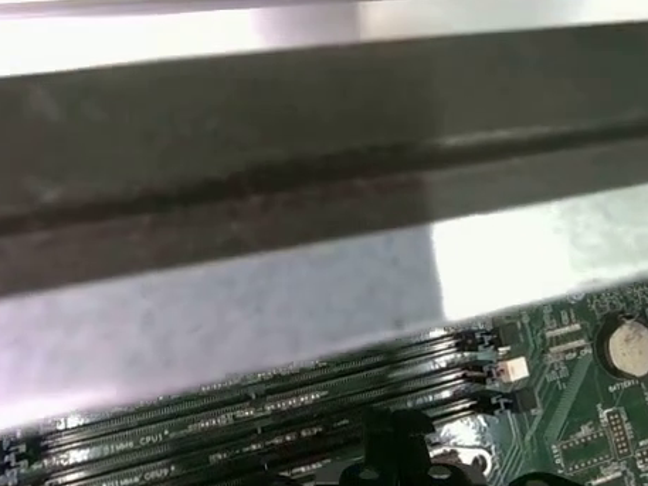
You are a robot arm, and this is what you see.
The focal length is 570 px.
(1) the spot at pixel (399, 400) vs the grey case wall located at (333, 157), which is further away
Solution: the spot at pixel (399, 400)
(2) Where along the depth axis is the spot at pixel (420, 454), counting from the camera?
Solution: 121 mm
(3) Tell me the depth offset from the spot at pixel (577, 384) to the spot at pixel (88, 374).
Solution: -165 mm
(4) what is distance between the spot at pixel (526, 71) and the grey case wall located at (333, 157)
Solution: 14 mm
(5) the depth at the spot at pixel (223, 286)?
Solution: 32 mm
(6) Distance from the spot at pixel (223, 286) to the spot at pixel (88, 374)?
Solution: 8 mm
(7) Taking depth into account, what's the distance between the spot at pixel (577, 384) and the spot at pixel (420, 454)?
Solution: 101 mm
